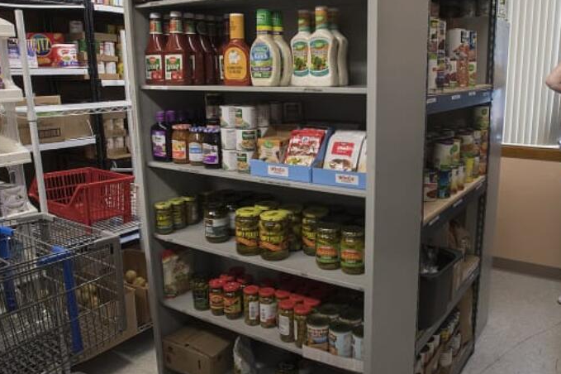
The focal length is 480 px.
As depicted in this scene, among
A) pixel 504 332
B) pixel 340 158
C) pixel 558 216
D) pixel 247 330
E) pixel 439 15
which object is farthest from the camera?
pixel 558 216

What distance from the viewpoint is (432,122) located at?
2.45m

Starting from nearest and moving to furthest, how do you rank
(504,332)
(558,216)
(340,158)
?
(340,158), (504,332), (558,216)

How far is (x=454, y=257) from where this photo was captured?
2024mm

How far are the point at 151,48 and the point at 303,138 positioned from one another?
2.37ft

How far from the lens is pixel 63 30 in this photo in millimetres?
3757

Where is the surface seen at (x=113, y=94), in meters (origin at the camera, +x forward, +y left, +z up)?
(4.09, 1.35, 0.76)

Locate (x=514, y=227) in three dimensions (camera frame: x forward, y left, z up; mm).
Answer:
(3668, -1860, -323)

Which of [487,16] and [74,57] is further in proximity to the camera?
[74,57]

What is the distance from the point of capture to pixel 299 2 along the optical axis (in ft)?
5.95

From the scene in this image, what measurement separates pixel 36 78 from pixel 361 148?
316 centimetres

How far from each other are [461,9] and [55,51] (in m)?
2.52

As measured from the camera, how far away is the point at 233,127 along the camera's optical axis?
1.76m

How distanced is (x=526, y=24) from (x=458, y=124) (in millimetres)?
1521

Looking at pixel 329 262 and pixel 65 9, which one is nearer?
pixel 329 262

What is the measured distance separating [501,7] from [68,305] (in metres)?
2.48

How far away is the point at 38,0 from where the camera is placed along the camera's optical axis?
312cm

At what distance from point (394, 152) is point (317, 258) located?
0.45 metres

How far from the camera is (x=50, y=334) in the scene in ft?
6.04

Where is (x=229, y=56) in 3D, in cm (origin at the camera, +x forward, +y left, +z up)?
(171, 17, 46)

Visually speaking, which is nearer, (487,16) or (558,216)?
(487,16)

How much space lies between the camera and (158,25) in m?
1.87

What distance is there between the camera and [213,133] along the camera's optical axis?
6.04 ft
